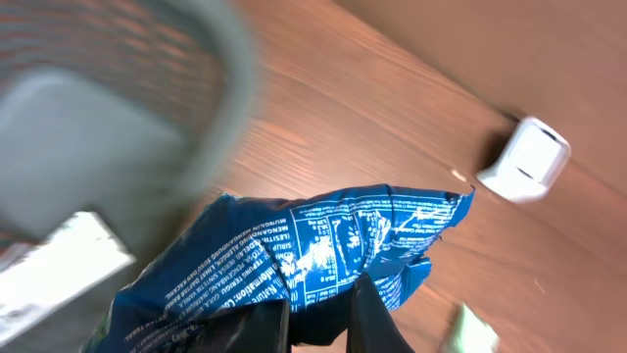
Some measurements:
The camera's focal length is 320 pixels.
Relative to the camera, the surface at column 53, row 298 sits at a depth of 33.5 cm.
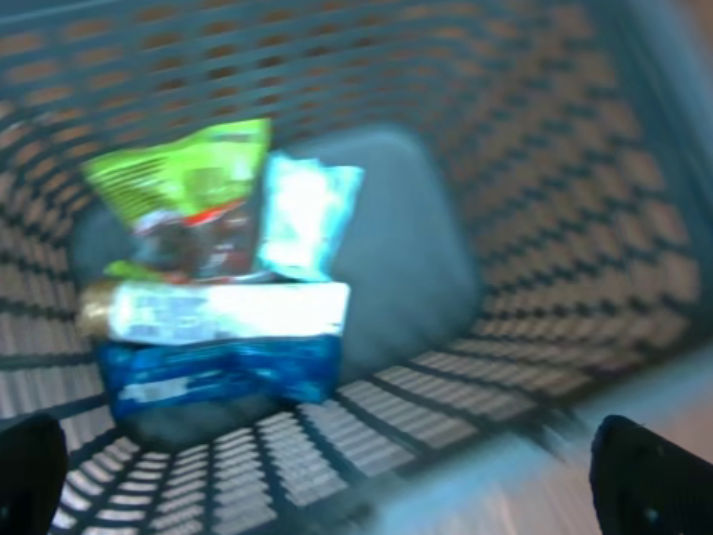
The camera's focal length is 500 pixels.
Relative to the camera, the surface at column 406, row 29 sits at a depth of 36.8 cm.
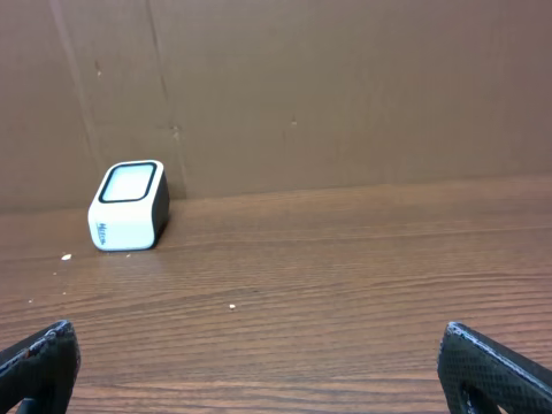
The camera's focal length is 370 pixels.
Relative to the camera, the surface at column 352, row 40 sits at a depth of 54.1 cm.
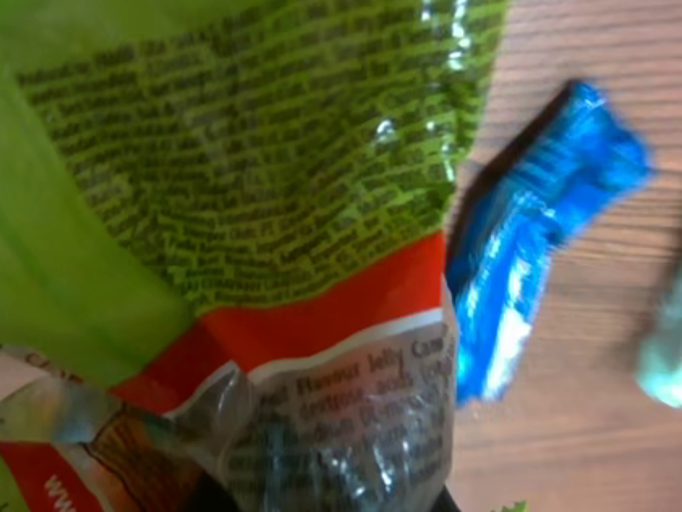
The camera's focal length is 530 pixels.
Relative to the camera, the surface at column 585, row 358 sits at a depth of 32.3 cm.
